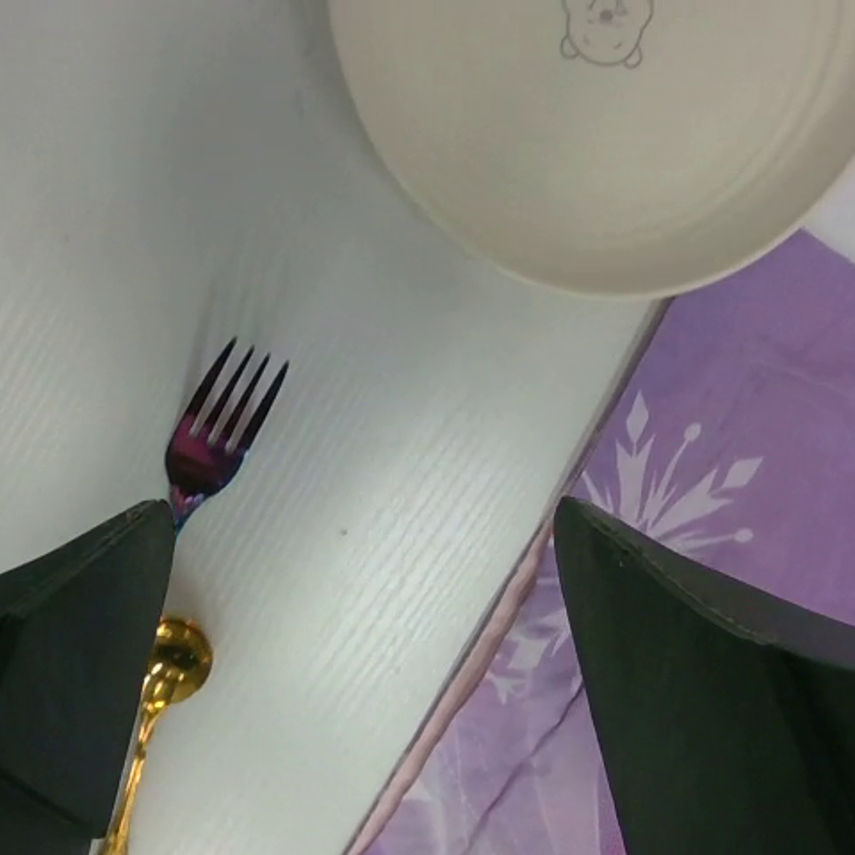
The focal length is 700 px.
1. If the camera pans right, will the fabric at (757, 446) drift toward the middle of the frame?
yes
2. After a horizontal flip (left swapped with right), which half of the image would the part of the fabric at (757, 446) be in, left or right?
left
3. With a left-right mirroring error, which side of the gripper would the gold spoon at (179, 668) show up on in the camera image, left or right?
right
